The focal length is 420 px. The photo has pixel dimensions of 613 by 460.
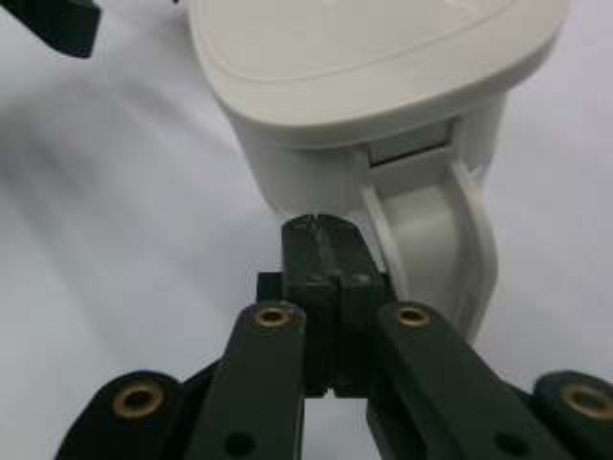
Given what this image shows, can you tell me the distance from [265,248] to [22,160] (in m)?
0.19

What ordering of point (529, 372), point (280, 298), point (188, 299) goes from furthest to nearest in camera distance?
1. point (188, 299)
2. point (529, 372)
3. point (280, 298)

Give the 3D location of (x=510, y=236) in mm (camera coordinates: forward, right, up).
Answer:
(174, 83, -3)

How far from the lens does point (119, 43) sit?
30.9 cm

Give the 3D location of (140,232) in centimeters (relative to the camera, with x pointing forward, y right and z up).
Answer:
(21.2, -8.6, -0.1)

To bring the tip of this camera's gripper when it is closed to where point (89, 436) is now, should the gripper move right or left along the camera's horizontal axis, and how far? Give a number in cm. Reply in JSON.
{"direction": "left", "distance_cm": 2.9}

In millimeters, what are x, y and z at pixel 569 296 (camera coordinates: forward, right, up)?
(158, 96, -24)

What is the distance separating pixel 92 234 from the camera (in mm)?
218

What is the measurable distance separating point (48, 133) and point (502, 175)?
10.87 inches

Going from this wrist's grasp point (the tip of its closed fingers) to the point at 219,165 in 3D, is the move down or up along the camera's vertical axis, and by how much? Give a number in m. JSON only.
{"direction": "up", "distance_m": 0.041}

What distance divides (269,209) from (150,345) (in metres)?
0.08

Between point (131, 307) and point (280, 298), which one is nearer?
point (280, 298)

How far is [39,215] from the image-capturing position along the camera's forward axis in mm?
233

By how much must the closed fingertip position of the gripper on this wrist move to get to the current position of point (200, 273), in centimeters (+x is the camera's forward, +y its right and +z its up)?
(8.0, -5.2, -1.4)

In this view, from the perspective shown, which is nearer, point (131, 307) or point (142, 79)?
point (131, 307)

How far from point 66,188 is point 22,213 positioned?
0.096 feet

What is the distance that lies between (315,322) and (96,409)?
4.0cm

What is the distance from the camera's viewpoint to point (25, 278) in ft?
0.69

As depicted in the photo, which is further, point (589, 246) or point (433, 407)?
point (589, 246)

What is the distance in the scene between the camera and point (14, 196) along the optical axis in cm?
24.6

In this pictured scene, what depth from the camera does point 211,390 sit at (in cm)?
5.4

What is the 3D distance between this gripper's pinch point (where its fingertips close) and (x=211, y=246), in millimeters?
99

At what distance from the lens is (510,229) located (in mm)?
176

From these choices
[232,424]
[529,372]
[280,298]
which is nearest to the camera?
[232,424]

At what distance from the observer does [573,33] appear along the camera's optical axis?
22.5cm

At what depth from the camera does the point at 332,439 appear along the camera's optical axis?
0.483ft

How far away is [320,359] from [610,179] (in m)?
0.16
